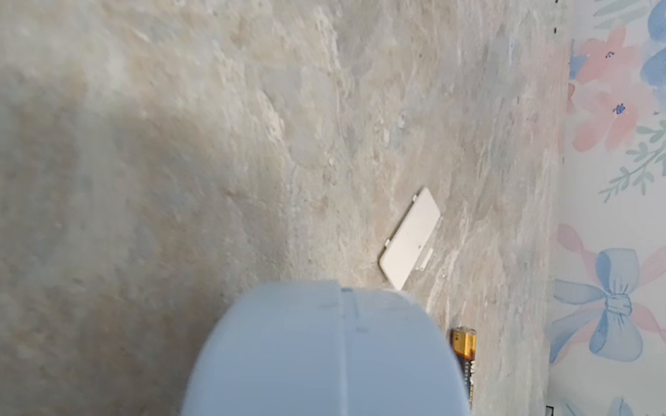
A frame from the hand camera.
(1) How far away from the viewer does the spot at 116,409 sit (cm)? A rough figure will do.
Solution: 10
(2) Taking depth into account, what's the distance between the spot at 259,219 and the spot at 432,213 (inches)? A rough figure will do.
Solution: 5
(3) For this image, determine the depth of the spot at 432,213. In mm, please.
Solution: 249
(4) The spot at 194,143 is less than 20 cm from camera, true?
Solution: Yep
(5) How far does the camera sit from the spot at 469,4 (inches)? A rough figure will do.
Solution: 12
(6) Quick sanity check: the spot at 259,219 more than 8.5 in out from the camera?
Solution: Nope
